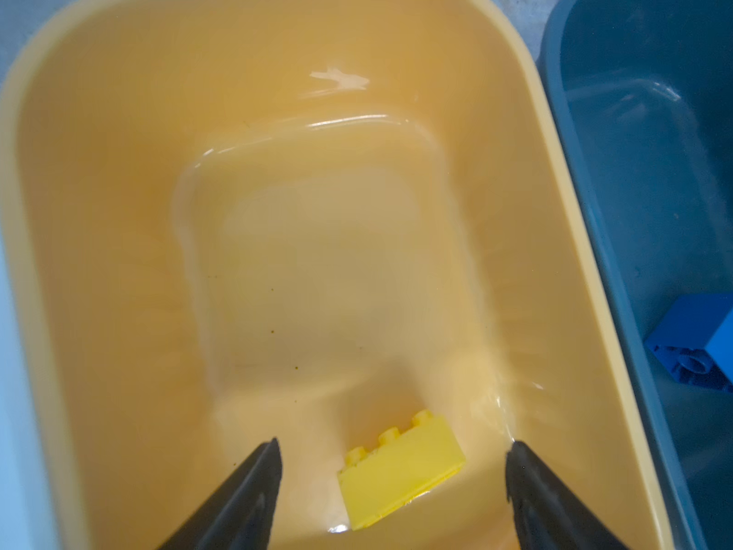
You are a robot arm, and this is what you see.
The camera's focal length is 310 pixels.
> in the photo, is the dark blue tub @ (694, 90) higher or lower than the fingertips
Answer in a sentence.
In the photo, the dark blue tub @ (694, 90) appears higher than the fingertips.
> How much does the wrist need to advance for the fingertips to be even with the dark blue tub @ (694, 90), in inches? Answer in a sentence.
The approach-axis offset between the TCP and the dark blue tub @ (694, 90) is 6.0 in.
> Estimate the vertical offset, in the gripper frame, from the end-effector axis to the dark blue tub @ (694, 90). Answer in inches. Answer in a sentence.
The up/down move of the end effector in its own frame that lines it up with the dark blue tub @ (694, 90) is 4.0 in up.
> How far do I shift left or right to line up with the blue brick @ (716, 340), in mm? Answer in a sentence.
For the fingers to line up with the blue brick @ (716, 340), the hand should shift 159 mm to the right.
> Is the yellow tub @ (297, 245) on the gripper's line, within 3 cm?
No.
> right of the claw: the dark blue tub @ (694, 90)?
Yes.
